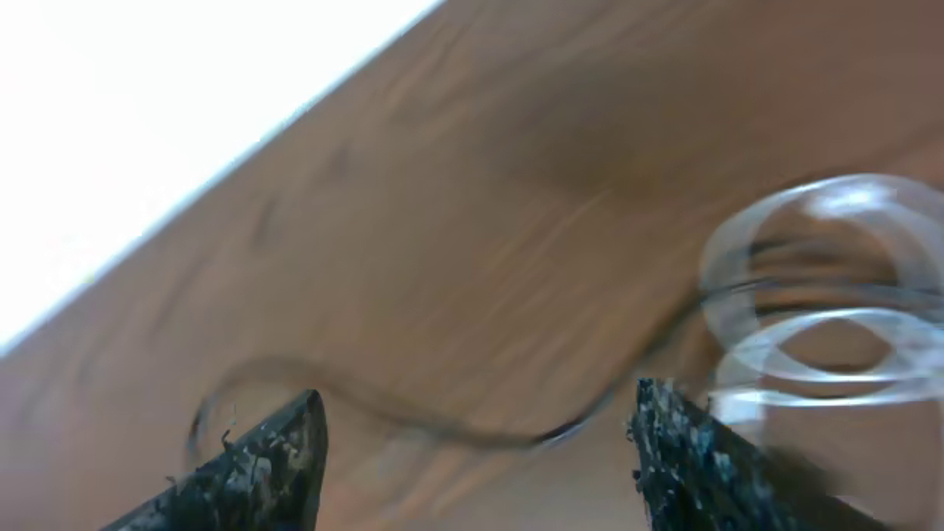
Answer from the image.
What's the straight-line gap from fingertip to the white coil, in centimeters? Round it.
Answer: 25 cm
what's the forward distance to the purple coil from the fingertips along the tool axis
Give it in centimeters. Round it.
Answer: I don't see a purple coil.
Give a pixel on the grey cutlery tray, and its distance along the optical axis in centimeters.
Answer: No grey cutlery tray in view, so I can't say.
